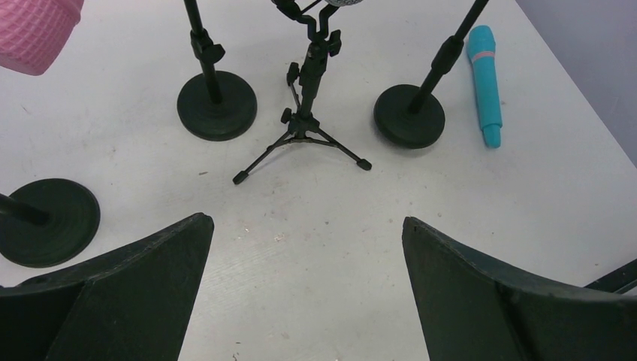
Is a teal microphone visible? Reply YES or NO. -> YES
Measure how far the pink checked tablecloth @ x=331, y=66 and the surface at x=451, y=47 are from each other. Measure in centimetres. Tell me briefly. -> I can't see the pink checked tablecloth here.
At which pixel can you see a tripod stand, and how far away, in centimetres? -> x=304, y=128, 43.7 cm
